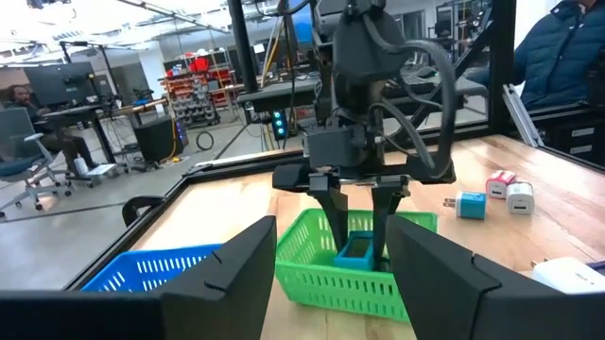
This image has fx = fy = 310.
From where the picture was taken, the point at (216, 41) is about 4.55 m away.
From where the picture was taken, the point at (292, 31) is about 0.94 m away.
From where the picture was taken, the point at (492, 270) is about 0.07 m away.
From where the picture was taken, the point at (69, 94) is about 3.57 m away.
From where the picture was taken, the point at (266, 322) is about 0.29 m away.
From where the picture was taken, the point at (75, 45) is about 4.10 m away.
